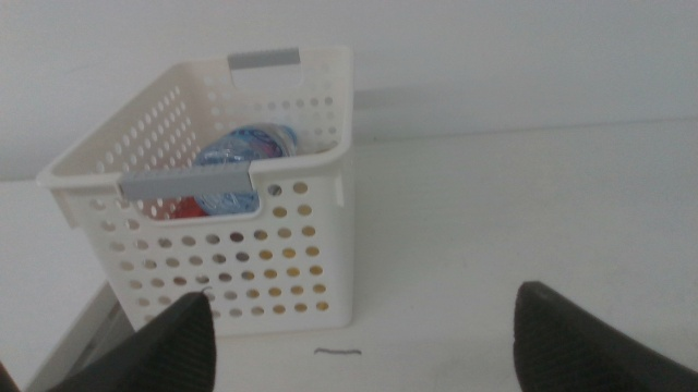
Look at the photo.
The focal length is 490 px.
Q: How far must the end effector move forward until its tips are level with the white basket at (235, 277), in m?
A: 0.187
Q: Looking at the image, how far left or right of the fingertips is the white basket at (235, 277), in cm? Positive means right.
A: -8.0
